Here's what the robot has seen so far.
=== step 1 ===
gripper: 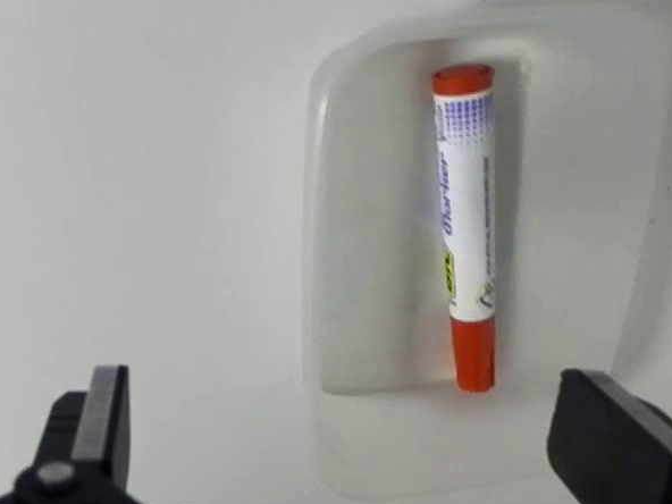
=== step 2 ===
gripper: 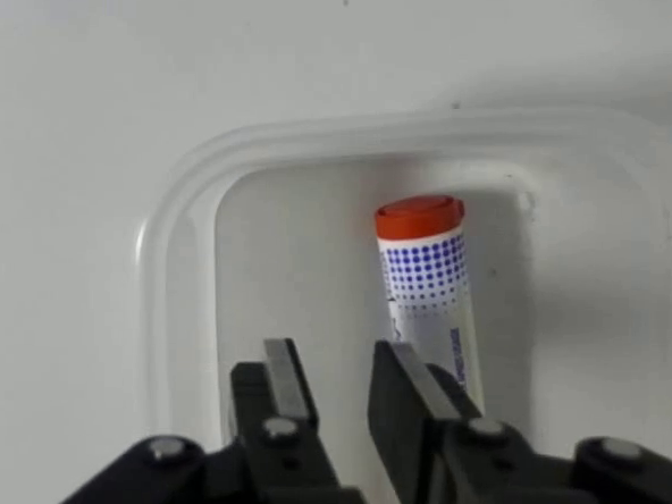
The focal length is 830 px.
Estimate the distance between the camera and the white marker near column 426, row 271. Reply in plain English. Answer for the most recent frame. From the lens, the white marker near column 426, row 271 is about 8.0 in away.
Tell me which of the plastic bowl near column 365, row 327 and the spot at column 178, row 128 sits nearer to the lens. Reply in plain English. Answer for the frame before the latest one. Of the plastic bowl near column 365, row 327 and the spot at column 178, row 128, the shallower in depth is the spot at column 178, row 128.
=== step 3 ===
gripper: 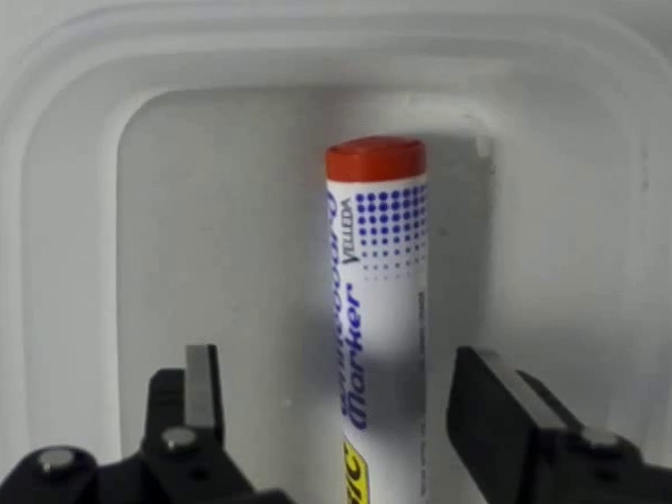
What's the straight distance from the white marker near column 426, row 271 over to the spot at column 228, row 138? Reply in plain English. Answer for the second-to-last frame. From the white marker near column 426, row 271 to the spot at column 228, row 138 it is 2.3 in.
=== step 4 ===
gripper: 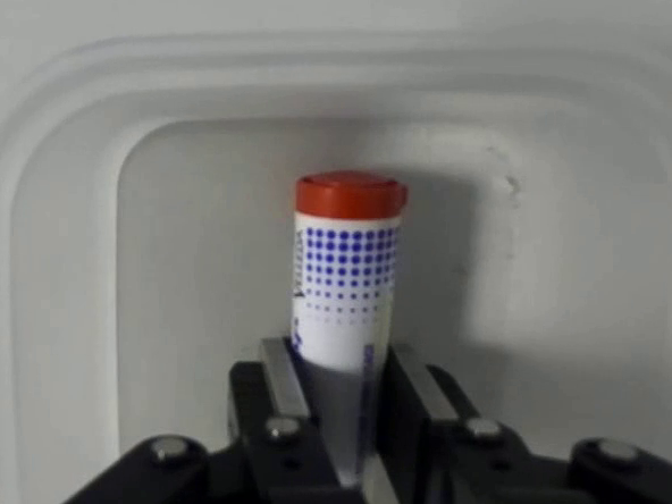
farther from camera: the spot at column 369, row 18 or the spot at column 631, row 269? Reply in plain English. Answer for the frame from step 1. For the spot at column 369, row 18 versus the spot at column 631, row 269, the deeper object is the spot at column 631, row 269.
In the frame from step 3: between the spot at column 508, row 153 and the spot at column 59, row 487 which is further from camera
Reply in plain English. Between the spot at column 508, row 153 and the spot at column 59, row 487, the greater distance from the camera belongs to the spot at column 508, row 153.
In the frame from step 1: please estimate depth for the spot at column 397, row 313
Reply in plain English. From where the picture was taken, the spot at column 397, row 313 is about 13.5 in away.
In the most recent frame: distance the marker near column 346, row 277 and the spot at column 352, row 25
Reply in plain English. The marker near column 346, row 277 and the spot at column 352, row 25 sit about 2.0 in from each other.
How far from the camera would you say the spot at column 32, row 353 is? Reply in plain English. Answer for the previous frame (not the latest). The spot at column 32, row 353 appears at a camera distance of 7.4 in.
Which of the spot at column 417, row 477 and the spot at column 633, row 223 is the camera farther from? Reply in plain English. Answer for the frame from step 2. Depth comparison of the spot at column 417, row 477 and the spot at column 633, row 223: the farther is the spot at column 633, row 223.
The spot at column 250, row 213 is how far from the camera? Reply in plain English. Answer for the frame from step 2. The spot at column 250, row 213 appears at a camera distance of 8.5 in.
